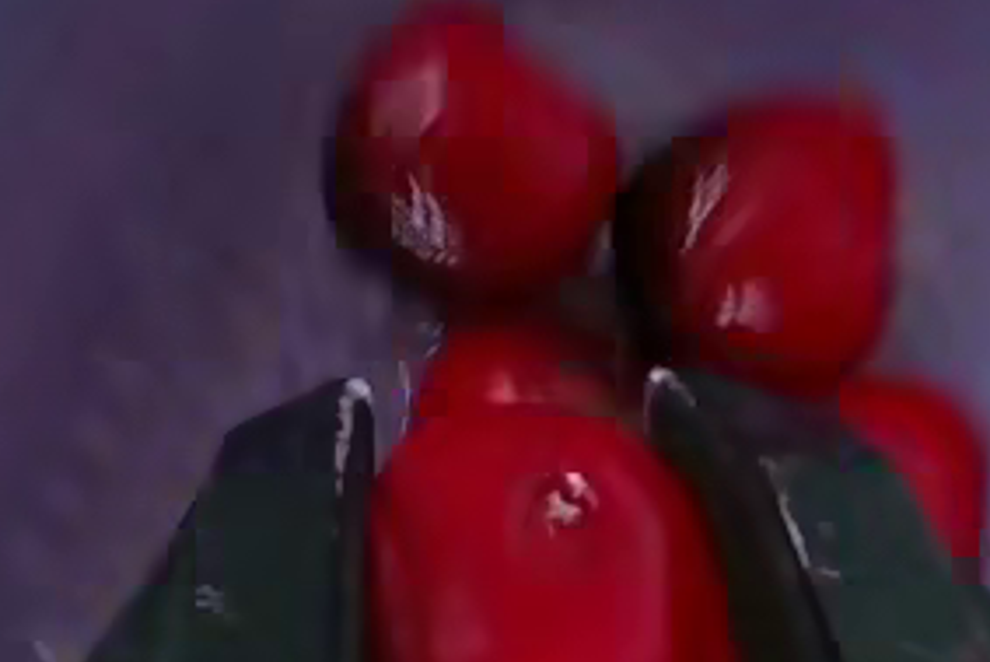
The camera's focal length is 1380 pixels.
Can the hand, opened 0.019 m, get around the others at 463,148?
No.
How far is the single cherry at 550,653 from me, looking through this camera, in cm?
7.1 cm.
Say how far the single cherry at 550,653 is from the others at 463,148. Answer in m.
0.076 m.
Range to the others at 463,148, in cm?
13.9 cm.
